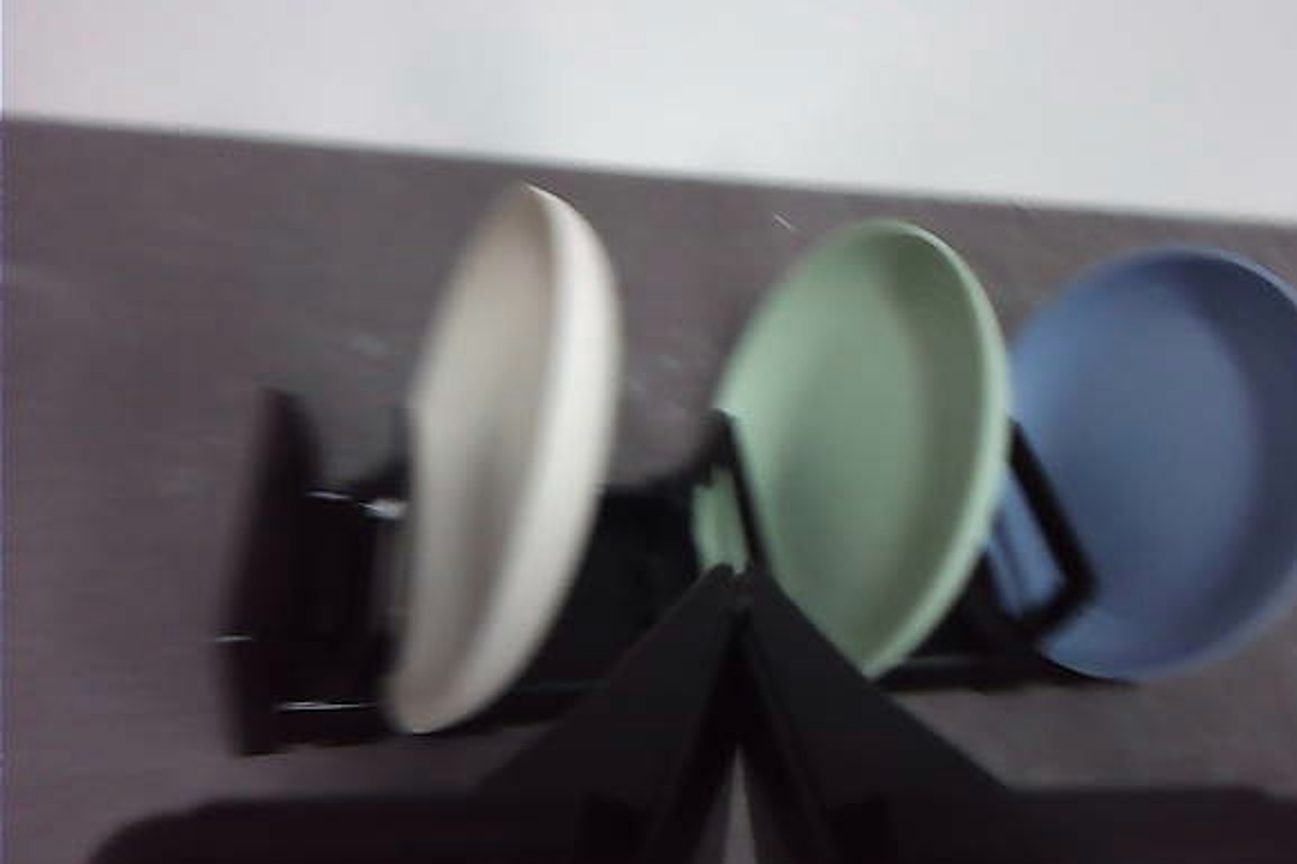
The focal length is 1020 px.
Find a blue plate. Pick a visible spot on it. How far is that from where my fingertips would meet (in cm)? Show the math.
Where the fingertips would meet: at (734, 597), depth ≈ 13.3 cm
Blue plate: at (1179, 389), depth ≈ 48.3 cm
Ahead = object depth − fingertip depth = 48.3 − 13.3 = 35.0 cm
Right of the fingertips ≈ 21.0 cm
Down from the fingertips ≈ -2.8 cm
Straight-line distance = √(ahead² + right² + down²) = √(35.0² + 21.0² + (-2.8)²) = 40.9 cm
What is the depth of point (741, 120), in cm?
73.1
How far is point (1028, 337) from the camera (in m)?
0.539
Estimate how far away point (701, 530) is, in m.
0.487
